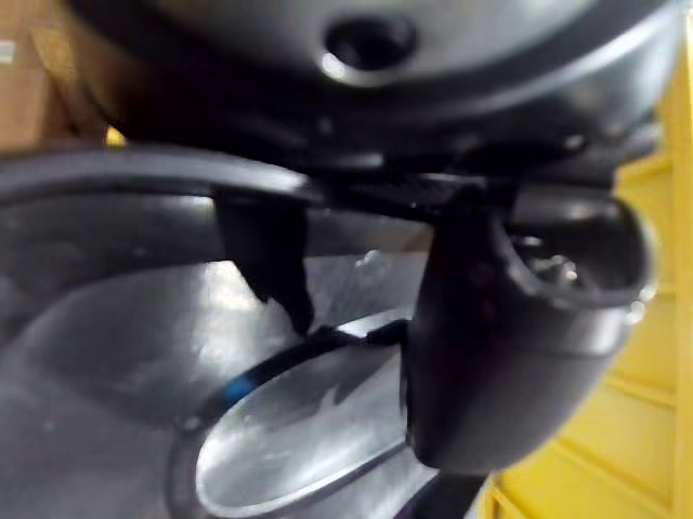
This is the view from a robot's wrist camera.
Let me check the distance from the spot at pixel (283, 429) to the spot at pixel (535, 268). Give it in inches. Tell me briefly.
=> About 3.0 in, straight-line.
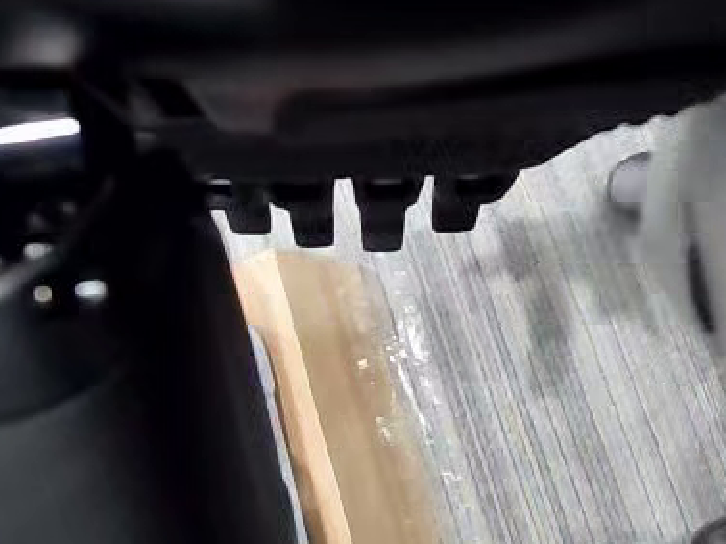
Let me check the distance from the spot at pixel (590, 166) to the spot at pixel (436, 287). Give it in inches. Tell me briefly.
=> About 7.8 in, straight-line.
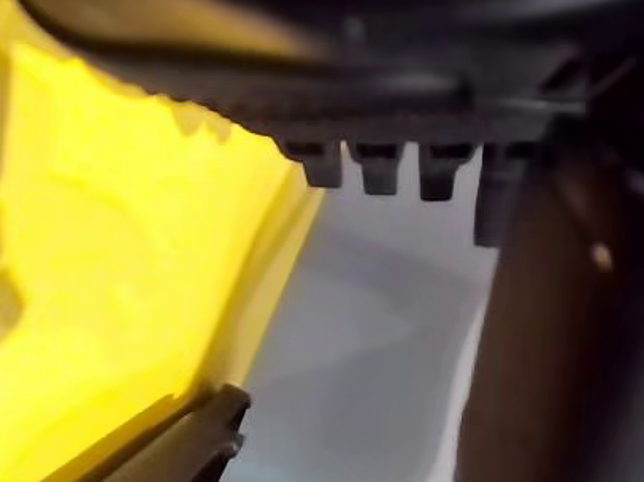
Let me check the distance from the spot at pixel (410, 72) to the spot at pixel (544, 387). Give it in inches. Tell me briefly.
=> About 1.5 in, straight-line.
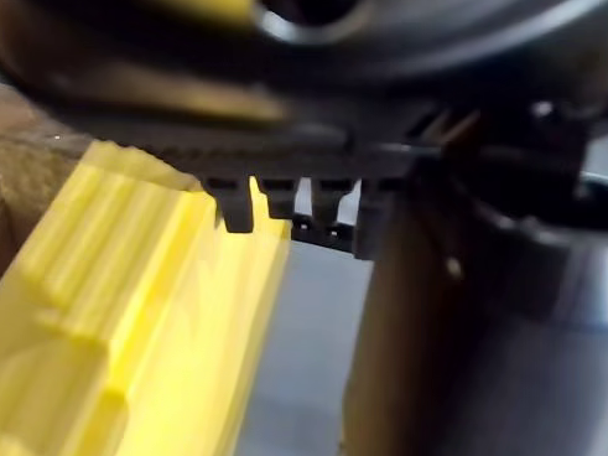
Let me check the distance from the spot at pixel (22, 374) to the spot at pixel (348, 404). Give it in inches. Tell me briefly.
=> About 4.0 in, straight-line.
